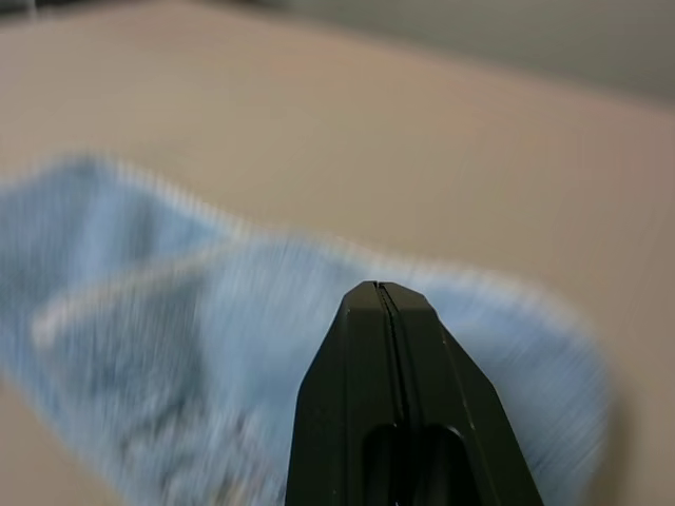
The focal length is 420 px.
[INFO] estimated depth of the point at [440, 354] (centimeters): 7
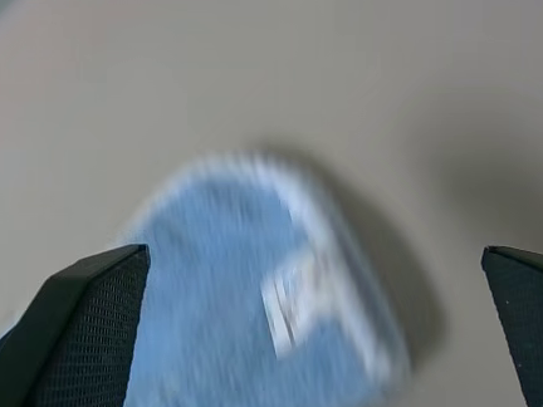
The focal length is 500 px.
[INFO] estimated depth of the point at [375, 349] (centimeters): 14
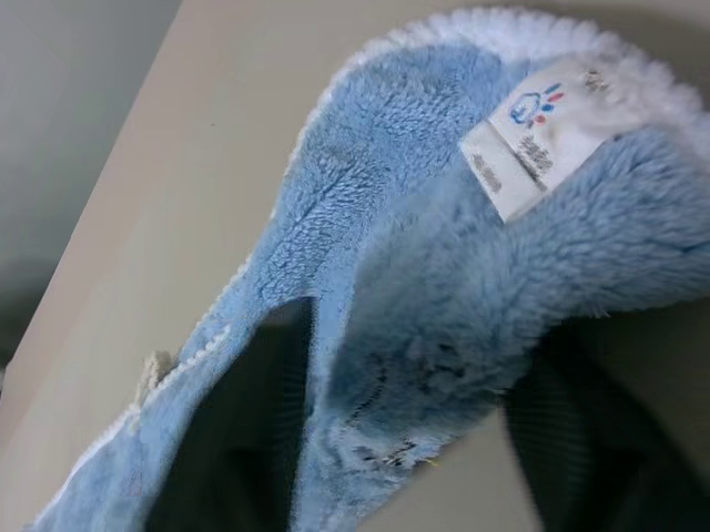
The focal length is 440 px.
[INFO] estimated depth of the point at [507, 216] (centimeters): 7
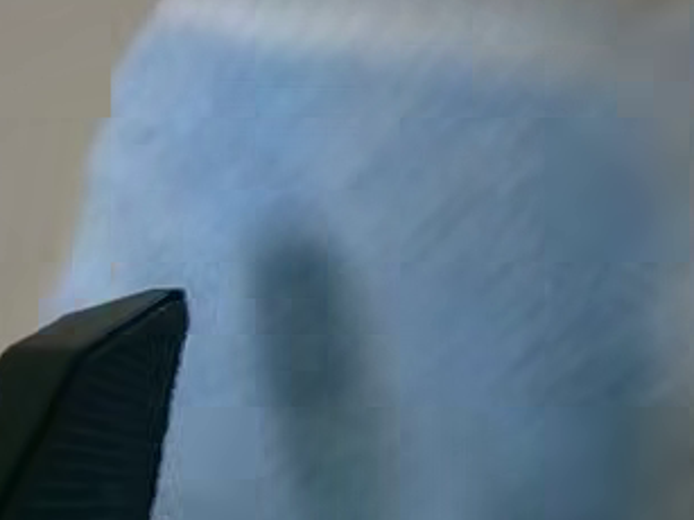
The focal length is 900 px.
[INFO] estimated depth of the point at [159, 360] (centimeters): 9
